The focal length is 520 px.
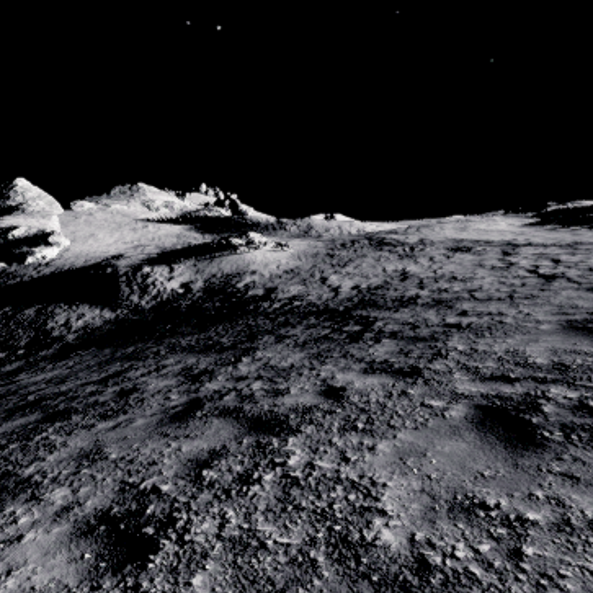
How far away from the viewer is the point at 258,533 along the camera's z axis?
351cm

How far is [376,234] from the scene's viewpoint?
48.3m

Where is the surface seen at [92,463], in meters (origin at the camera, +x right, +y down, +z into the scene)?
(-1.99, 1.63, 5.56)

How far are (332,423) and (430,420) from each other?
1.00 m

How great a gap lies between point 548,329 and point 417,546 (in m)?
6.14

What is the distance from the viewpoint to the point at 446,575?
2710mm

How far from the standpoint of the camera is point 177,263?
37.4m

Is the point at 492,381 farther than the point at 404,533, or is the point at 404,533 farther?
the point at 492,381

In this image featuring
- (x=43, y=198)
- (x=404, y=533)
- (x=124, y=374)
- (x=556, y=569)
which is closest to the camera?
(x=556, y=569)

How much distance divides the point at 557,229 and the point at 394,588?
50.9m

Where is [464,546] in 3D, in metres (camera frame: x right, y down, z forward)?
(0.94, 1.37, 2.92)

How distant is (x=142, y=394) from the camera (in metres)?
8.69

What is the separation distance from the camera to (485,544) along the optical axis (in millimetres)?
2897

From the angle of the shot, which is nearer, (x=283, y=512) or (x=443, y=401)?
(x=283, y=512)

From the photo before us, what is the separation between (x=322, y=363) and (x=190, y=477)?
398 cm

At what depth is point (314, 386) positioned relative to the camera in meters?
7.03

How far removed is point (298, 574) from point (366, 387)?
11.9ft

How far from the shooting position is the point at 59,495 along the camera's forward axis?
15.8 feet

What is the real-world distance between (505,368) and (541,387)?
3.18ft

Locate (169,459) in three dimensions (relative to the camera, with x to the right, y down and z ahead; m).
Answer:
(-1.17, 1.52, 5.21)

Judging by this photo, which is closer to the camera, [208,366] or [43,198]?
[208,366]

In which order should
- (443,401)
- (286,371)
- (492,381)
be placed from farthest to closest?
(286,371)
(492,381)
(443,401)

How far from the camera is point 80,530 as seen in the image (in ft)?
13.4
